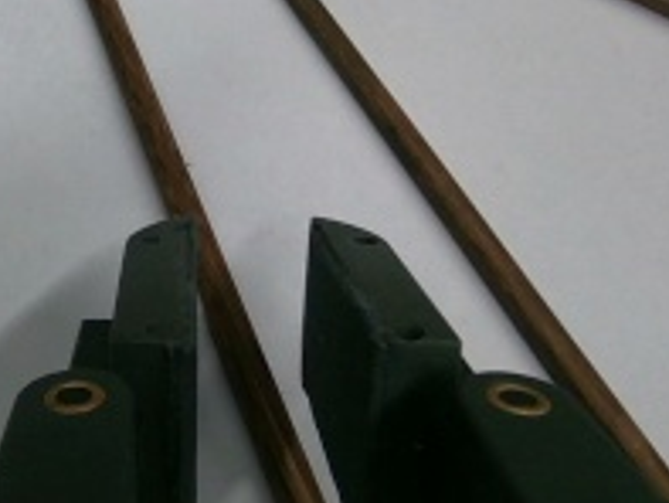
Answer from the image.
For the log: distance between the spot at pixel (28, 358) and the spot at pixel (62, 8)? Give it in cm. Round it. Number only.
Answer:
7
how far apart the spot at pixel (429, 86) and the spot at pixel (161, 25)
Give it in cm. Round it. Number only.
Answer:
6
Okay, the spot at pixel (62, 8) versus the spot at pixel (599, 178): which one's closer to the camera?
Answer:
spot at pixel (62, 8)
Give me the range from the camera to the spot at pixel (395, 147). Give it in cm. Round it. Number only.
Answer:
15
